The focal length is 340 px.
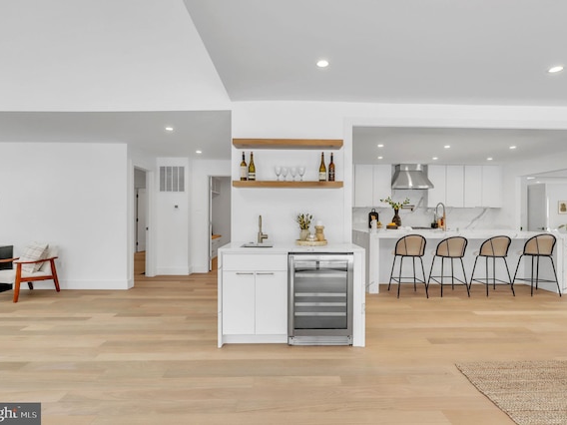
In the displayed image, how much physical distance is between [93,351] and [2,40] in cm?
342

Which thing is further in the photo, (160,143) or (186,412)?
(160,143)

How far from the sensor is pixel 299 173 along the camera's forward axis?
362cm

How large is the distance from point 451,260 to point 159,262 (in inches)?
212

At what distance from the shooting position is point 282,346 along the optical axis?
317cm

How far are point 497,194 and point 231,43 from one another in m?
7.50

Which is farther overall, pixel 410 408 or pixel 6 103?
pixel 6 103

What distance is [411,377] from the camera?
2.57m

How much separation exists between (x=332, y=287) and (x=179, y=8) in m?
3.18

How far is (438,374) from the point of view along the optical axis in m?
2.61

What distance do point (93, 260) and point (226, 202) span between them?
4.58 metres

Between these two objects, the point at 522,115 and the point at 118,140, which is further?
the point at 118,140

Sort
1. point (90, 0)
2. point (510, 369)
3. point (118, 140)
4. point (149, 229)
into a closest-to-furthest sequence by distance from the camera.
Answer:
point (510, 369), point (90, 0), point (118, 140), point (149, 229)

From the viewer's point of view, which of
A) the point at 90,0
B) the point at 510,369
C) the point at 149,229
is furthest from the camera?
the point at 149,229

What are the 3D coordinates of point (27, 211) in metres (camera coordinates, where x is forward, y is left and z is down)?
(5.63, 4.13, -0.02)

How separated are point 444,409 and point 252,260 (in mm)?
1845

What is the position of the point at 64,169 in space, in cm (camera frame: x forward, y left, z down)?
(562, 354, -70)

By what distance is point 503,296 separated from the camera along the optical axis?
4945 mm

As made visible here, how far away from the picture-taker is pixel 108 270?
5616 millimetres

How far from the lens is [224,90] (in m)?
3.73

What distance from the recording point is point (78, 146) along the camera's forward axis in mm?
5595

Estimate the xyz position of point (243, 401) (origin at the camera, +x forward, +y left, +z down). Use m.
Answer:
(2.27, 0.27, 1.25)

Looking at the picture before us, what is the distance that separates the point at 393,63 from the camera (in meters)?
2.81
